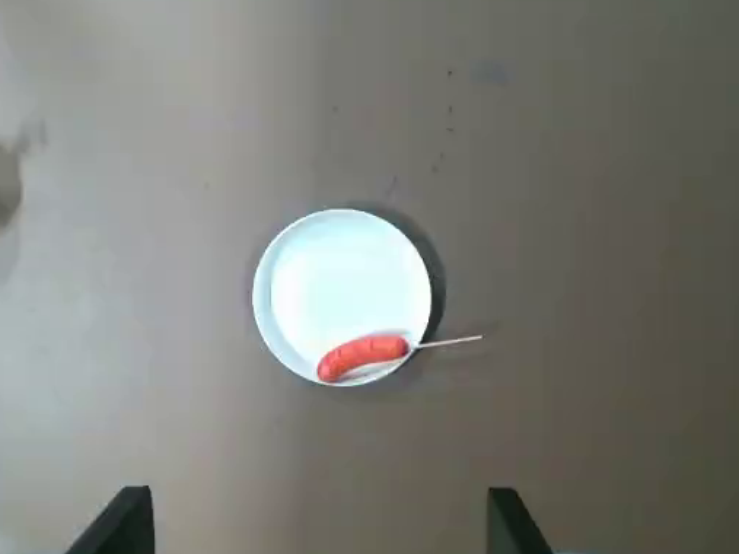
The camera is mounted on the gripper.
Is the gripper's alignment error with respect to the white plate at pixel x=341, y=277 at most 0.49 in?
No
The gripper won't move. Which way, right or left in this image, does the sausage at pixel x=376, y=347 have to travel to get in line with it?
Left
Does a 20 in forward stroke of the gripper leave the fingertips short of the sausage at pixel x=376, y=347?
No
